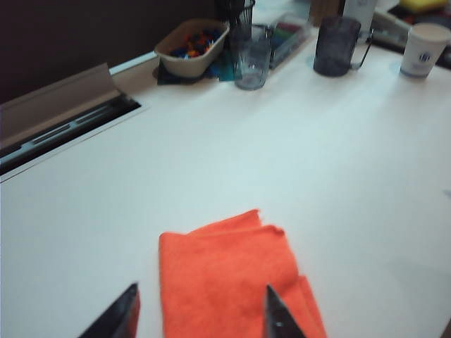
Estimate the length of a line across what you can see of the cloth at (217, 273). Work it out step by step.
True size ≈ 15.5 cm
Edge pixels: (159, 273), (299, 273)
Apparent size = 299 − 159 = 140 px
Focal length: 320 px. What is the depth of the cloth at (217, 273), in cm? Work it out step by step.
Distance from the camera = focal length × true size / apparent size = 320 × 15.5 / 140 = 35.4 cm
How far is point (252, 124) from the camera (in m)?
0.557
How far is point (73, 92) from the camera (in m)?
0.581
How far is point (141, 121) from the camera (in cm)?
56.7
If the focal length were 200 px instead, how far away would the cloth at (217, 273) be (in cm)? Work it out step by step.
Distance from the camera = focal length × true size / apparent size = 200 × 15.5 / 140 = 22.1 cm
